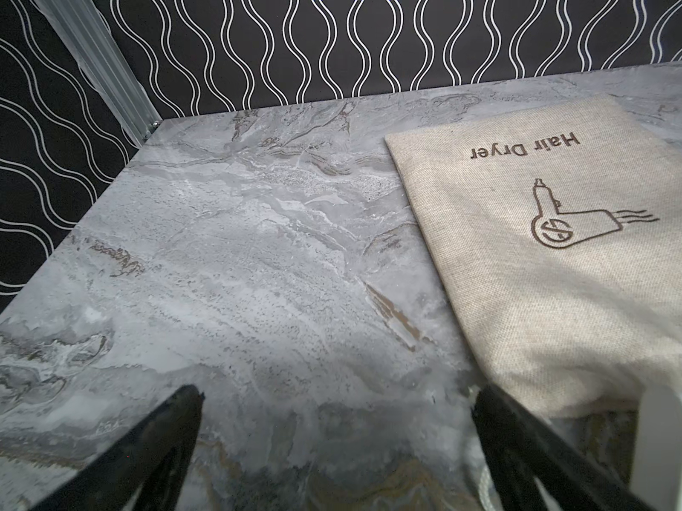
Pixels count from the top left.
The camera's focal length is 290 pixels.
Of the spot at <496, 181> and the spot at <605, 233>, is the latter farther from the camera? Write 1 for yes and 0 for no.
Answer: 0
Tell me the distance from the camera to the beige pouch at <580, 274>.
Answer: Roughly 18 centimeters from the viewpoint.
The spot at <382, 428> and the spot at <276, 302>: which one is nearer to the camera?
Answer: The spot at <382, 428> sits closer.
The spot at <496, 41> — depth?
Answer: Approximately 34 centimeters.
Estimate the true distance between the spot at <496, 181> and the beige pouch at <580, 274>.
Answer: They're about 9 centimeters apart.
Tell me the distance between the spot at <188, 294> and the spot at <382, 428>.
Answer: 15 centimeters
Report the depth value at the spot at <541, 240>.
Answer: It's roughly 19 centimeters from the lens.
